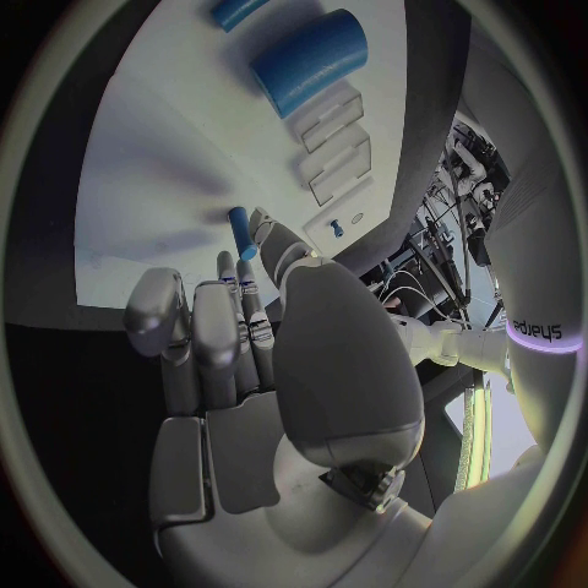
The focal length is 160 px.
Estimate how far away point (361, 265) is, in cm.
54.6
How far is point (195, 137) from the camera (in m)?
0.079
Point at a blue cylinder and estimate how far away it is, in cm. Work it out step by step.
Pixel: (239, 221)
Opposite edges: (235, 207), (250, 259)
Apparent span = √((250 − 235)² + (259 − 207)²) = 54 px
Actual span ≈ 4.4 cm
Distance from the camera = focal length × actual span ÷ apparent span = 160 × 4.4 ÷ 54 = 13.0 cm
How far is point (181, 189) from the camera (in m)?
0.102
